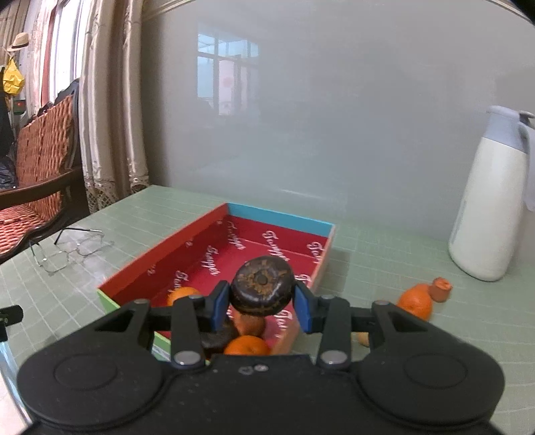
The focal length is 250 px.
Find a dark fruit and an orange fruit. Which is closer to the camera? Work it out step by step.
Dark fruit: pixel (262, 284), depth ≈ 12.2 cm
Orange fruit: pixel (246, 345), depth ≈ 17.4 cm
Comparison: 12.2 < 17.4
Closer to the camera: dark fruit
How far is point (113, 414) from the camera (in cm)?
3.3
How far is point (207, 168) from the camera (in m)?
0.599
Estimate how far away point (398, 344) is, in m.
0.058
